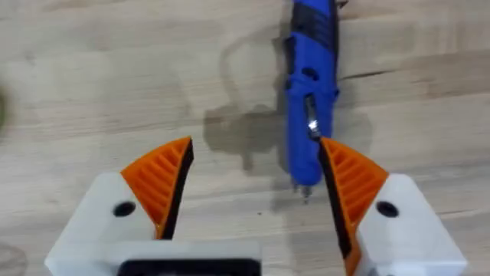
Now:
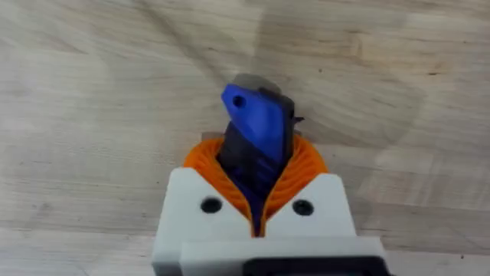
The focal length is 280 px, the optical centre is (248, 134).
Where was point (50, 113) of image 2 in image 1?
[181, 37]
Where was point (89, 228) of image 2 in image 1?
[211, 118]
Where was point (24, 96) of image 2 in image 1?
[166, 29]
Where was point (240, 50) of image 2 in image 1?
out of view
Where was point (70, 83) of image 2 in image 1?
[192, 13]
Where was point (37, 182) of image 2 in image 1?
[176, 88]
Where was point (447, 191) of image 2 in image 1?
[462, 33]
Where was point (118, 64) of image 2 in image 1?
out of view
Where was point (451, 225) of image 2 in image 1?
[475, 62]
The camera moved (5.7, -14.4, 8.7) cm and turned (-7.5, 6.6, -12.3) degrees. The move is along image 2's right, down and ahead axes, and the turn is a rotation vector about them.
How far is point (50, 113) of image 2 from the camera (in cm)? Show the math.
Same point in image 1: (181, 37)
Lens distortion: small
With the camera's turn undone = (181, 37) rotated by (7.5, -6.6, 12.3) degrees = (170, -27)
Shift in y = -27 - 113 = -140 px
Pixels from centre = -27 - 134 = -161 px
Depth = (focal length * move down - pixels from centre * move ahead) / shift = (280 * (-14.4) - (-161) * 8.7) / (-140) = (-4032 - (-1400.7)) / (-140) = -2631.3 / (-140) = 18.8 cm
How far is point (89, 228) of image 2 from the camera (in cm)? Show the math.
Same point in image 1: (211, 118)
Lens distortion: small
With the camera's turn undone = (211, 118) rotated by (7.5, -6.6, 12.3) degrees = (185, 69)
Shift in y = 69 - 228 = -159 px
Pixels from centre = 69 - 134 = -65 px
Depth = (focal length * move down - pixels from centre * move ahead) / shift = (280 * (-14.4) - (-65) * 8.7) / (-159) = (-4032 - (-565.5)) / (-159) = -3466.5 / (-159) = 21.8 cm
